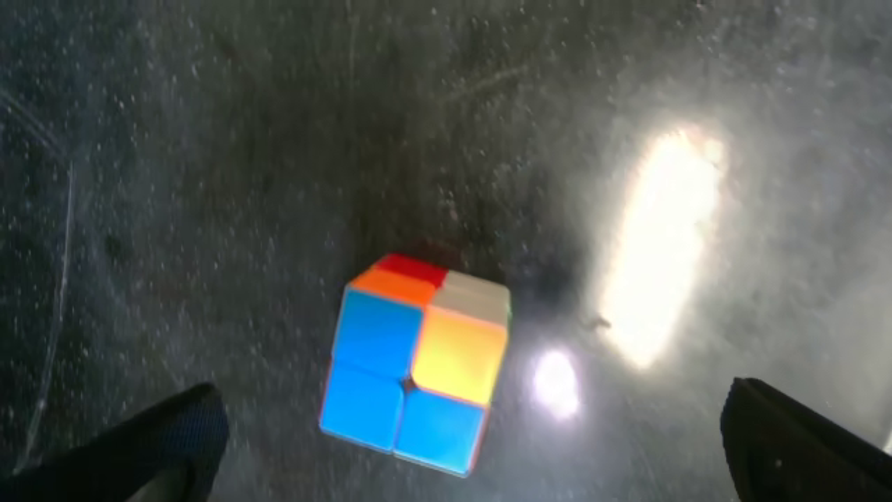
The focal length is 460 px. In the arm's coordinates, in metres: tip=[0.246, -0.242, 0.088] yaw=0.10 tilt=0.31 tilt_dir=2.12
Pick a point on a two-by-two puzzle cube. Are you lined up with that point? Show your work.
Two-by-two puzzle cube: pixel (423, 325)
Going straight down, the gripper lands at: (463, 330)
Gap right in the image ≈ -0.012 m
Gap up in the image ≈ 0.001 m
Image right, in the arm's axes = (cos(yaw), sin(yaw)) = (cos(0.10), sin(0.10)) = (0.995, 0.100)
Image up, in the arm's axes = (-sin(yaw), cos(yaw)) = (-0.100, 0.995)
Move = gap right · image right + gap up · image up = -0.012 · (0.995, 0.100) + 0.001 · (-0.100, 0.995) = (-0.012, 0.000) m
Target = tip + move = (0.246, -0.242) + (-0.012, 0.000) = (0.234, -0.242) m
Distance to move = √((-0.012)² + 0.000²) = 0.012 m
Lined up (within 0.02 m)? 0.012 < 0.02, so yes
